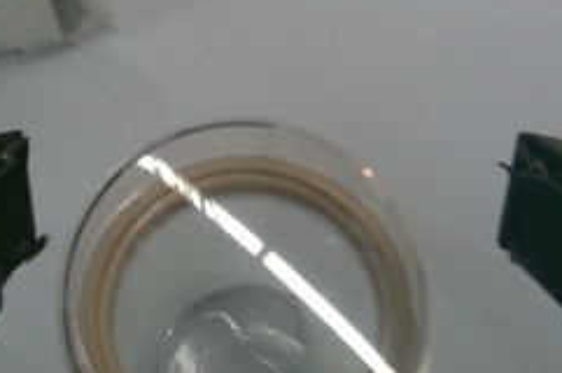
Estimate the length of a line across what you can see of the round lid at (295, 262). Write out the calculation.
Physical size ≈ 15.0 cm
Opposite edges: (71, 262), (418, 262)
Size in the image = 418 - 71 = 347 px
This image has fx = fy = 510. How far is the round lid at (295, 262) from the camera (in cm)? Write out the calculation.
Depth = focal length * physical size / size in the image = 510 * 15.0 / 347 = 22.0 cm
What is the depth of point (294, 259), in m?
0.218
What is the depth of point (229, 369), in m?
0.192
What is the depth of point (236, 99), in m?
0.279
